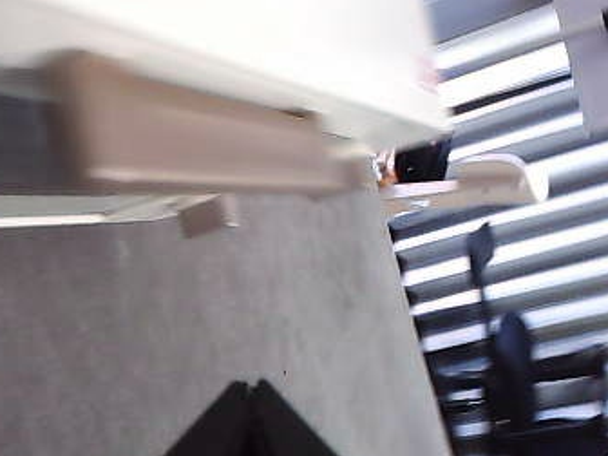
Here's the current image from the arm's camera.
In this image, the depth of the point at (67, 402) is roughly 411 mm.
The camera sees the point at (236, 346) at a depth of 584 mm.
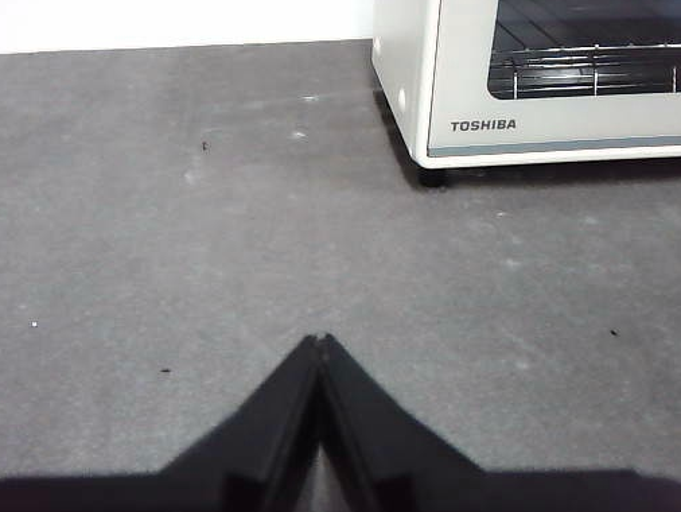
In this image, the depth of the point at (637, 251) is roughly 364 mm.
The camera sees the table @ (148, 258) at a depth of 356 mm.
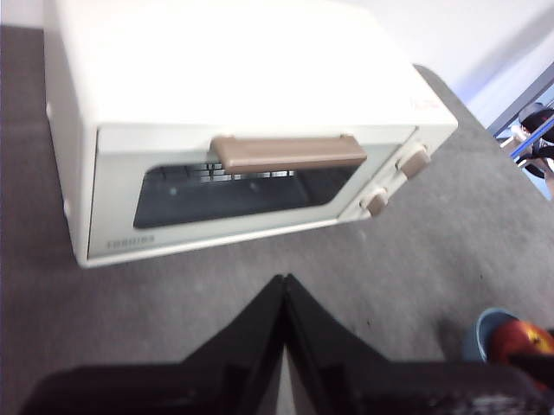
In this image, the depth of the oven @ (235, 78) is roughly 311 mm.
The camera sees the point at (103, 66) at a depth of 260 mm.
